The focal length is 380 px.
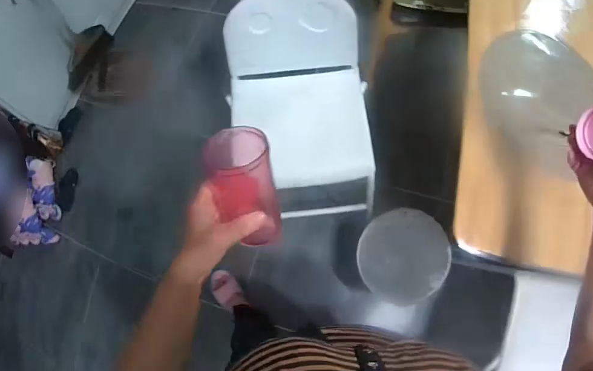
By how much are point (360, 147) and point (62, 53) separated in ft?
3.75

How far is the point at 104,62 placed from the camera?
1414 mm

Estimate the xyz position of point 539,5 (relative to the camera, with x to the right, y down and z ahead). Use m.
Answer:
(0.571, -0.415, 0.671)

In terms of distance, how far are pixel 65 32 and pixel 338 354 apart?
1.37 m

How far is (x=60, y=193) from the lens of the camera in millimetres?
1343

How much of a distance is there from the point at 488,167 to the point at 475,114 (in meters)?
0.10

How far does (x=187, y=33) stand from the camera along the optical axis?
151.7 centimetres

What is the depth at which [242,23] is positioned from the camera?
72.2 cm

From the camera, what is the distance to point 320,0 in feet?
2.33

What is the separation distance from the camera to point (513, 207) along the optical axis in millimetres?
585

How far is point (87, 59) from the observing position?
1.28m

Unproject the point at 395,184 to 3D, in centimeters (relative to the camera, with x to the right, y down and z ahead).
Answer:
(31.1, -0.2, 115.0)

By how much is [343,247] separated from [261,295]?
0.32 meters

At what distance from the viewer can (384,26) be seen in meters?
1.03

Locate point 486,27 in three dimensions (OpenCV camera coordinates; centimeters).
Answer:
(39.3, -32.3, 65.6)

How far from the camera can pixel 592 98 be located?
0.63 meters
